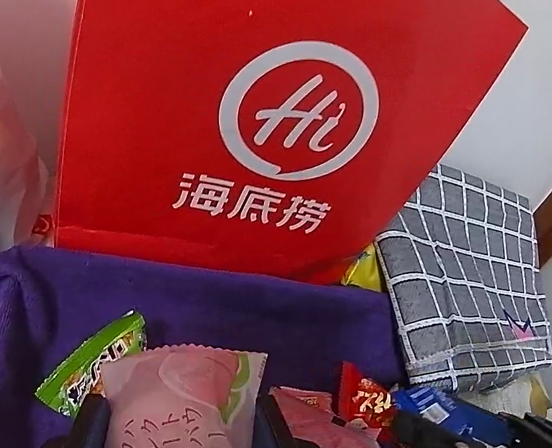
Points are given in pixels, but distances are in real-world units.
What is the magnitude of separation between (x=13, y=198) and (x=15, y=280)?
54mm

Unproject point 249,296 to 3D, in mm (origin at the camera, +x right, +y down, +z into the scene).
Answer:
(-18, 49, 275)

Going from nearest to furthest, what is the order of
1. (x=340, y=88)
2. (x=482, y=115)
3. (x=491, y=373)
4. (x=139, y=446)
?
(x=139, y=446), (x=340, y=88), (x=491, y=373), (x=482, y=115)

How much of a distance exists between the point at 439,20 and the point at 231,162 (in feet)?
0.450

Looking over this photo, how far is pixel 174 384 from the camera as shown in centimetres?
10.4

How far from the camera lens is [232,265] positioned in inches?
10.86

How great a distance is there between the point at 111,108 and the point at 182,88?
3.4 centimetres

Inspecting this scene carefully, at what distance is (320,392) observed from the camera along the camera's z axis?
0.268 meters

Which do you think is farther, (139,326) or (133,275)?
(133,275)

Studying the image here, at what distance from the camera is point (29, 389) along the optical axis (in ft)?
0.570

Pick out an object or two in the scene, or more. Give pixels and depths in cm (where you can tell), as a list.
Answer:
- purple cloth (220, 306): 27.0 cm
- green wrapper (90, 372)
- red paper bag (253, 73): 17.9 cm

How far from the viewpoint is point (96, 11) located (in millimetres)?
137

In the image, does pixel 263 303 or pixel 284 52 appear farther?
pixel 263 303

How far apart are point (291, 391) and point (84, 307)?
0.483ft

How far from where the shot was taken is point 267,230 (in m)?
0.261

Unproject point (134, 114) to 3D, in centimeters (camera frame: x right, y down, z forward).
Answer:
(-6.3, -5.3, 17.8)

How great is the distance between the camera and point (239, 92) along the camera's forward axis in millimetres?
185

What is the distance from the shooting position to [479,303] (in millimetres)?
373
